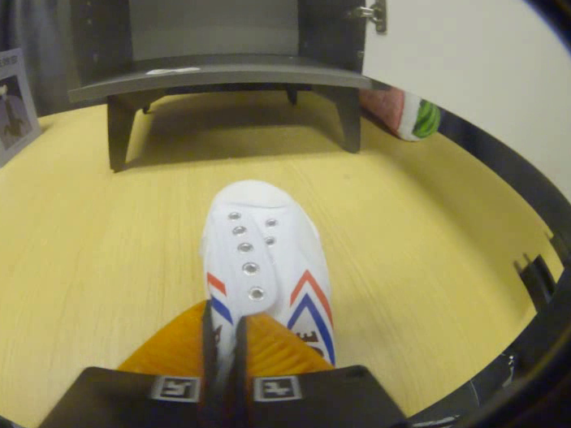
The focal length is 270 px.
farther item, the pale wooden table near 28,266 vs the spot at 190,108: The spot at 190,108.
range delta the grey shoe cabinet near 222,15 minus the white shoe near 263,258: 22.7 cm.
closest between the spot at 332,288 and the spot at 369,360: The spot at 369,360.
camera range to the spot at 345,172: 31.4 cm.
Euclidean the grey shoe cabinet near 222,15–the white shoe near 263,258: 54.1 cm.
